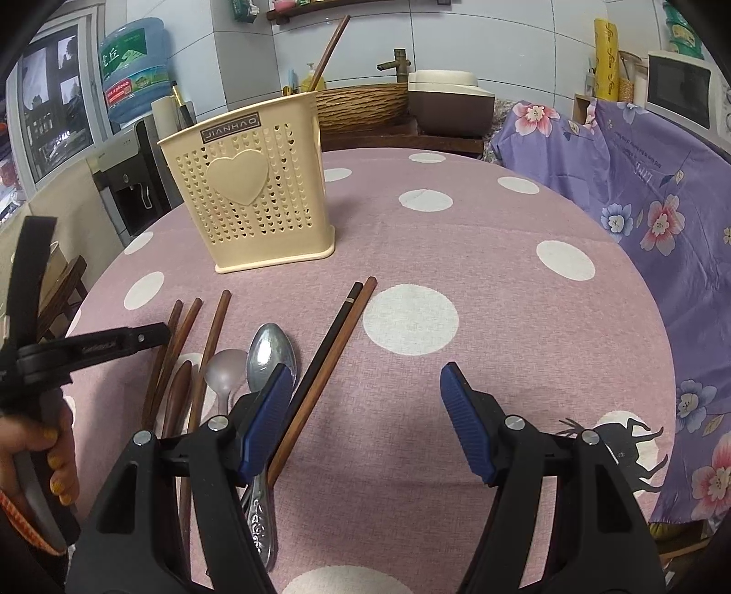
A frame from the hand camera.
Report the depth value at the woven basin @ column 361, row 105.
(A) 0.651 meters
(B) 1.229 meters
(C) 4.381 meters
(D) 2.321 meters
A
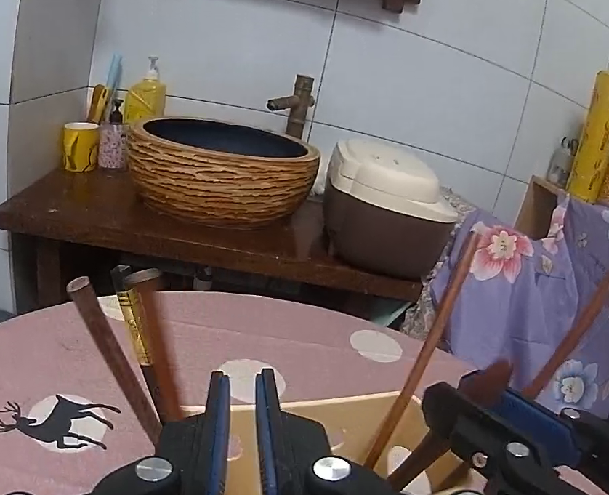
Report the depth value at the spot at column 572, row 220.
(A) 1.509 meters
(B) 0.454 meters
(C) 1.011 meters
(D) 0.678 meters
C
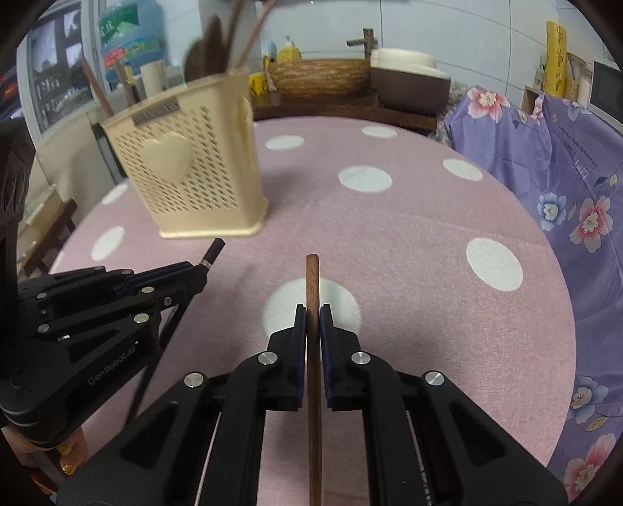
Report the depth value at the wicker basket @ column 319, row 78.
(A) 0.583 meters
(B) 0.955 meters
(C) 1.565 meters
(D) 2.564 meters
A
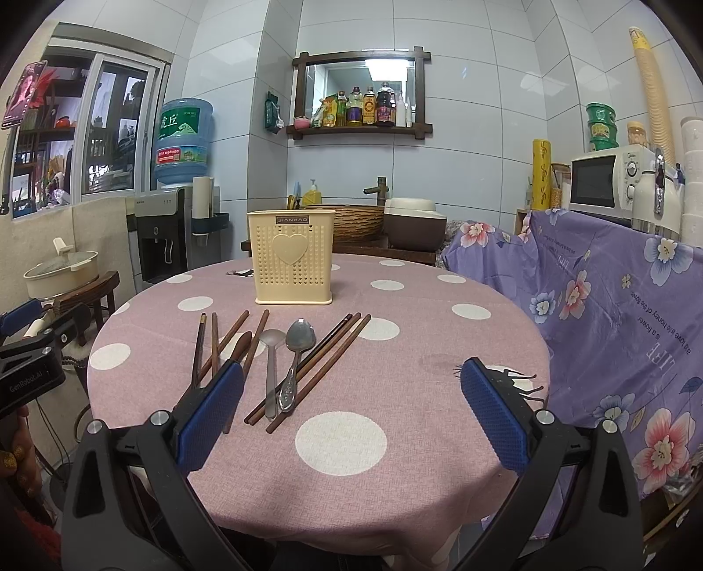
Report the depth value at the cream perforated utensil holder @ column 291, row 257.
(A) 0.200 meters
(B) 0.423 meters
B
